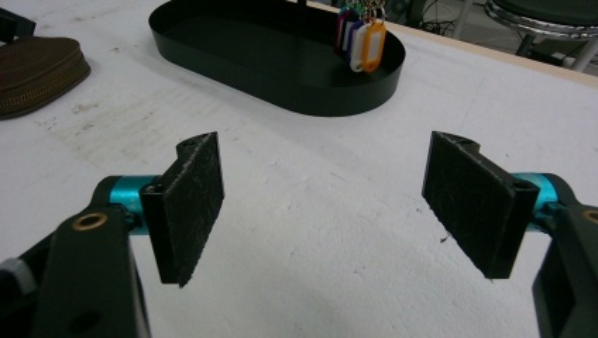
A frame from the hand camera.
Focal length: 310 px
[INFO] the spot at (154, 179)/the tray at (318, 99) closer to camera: the spot at (154, 179)
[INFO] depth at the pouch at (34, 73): 27 cm
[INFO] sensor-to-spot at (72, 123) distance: 26 cm
